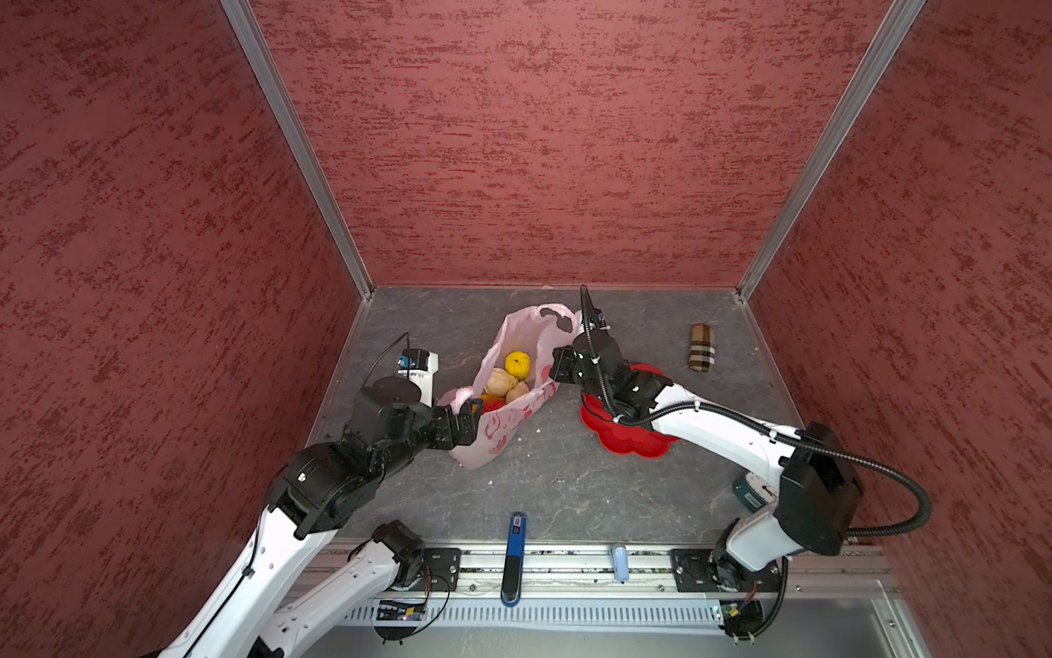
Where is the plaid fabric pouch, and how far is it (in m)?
(703, 350), 1.046 m
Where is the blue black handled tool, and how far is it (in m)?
(519, 520), 0.781 m
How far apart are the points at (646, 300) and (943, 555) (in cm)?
79.8
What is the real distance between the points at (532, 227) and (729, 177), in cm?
51.1
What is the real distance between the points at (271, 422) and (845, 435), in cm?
124.3
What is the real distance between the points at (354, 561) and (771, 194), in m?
1.204
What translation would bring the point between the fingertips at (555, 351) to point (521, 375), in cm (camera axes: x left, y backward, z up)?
7.7, -16.0, -7.0
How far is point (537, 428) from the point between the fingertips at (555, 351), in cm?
22.4
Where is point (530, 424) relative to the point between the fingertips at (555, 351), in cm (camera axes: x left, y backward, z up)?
5.5, -11.7, -18.3
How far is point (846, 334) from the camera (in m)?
0.871
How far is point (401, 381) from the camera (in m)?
0.490
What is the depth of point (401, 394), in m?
0.467
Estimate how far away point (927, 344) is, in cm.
69.1
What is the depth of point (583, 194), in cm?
101.5
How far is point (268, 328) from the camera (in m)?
0.817
